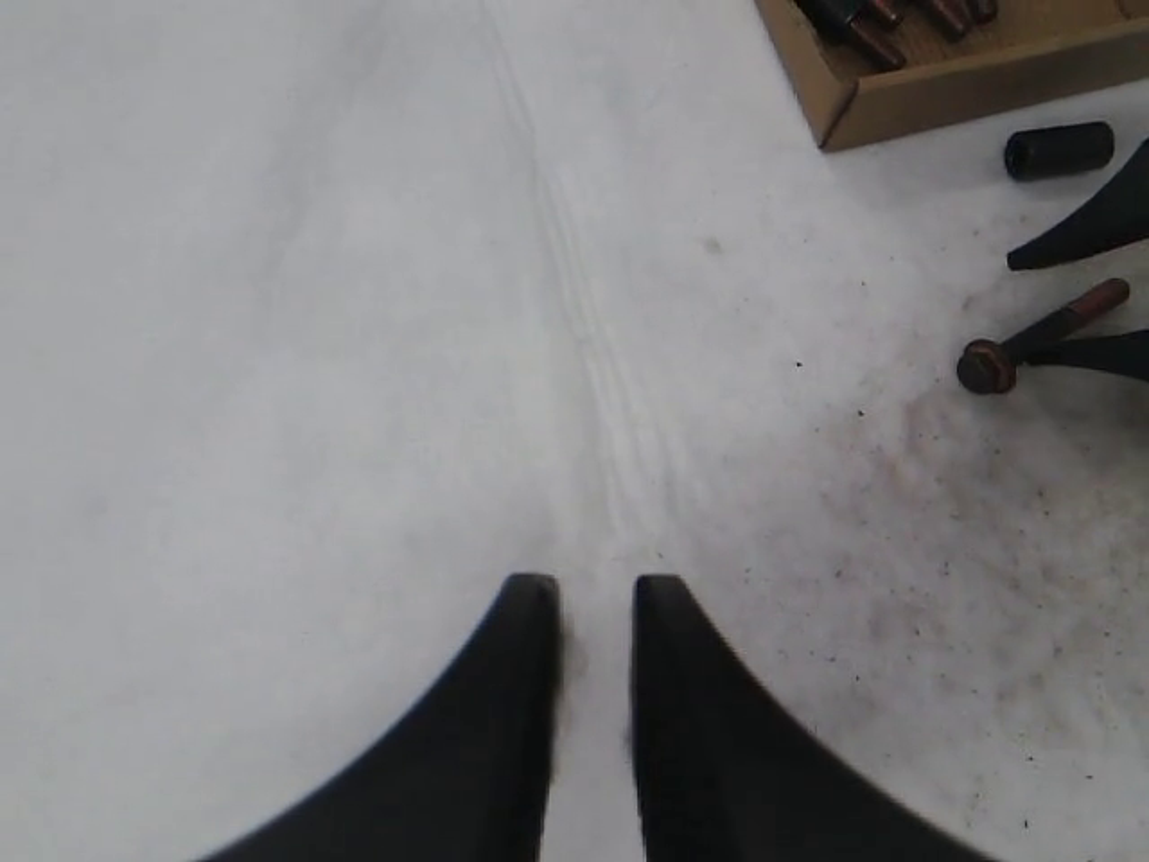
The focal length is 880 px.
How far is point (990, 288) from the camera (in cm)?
32.6
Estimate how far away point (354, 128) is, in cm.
34.2
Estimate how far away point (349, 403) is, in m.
0.304
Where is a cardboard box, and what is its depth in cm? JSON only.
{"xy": [970, 99], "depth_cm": 33.7}
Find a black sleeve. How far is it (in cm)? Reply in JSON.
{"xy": [1058, 148], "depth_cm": 33.0}
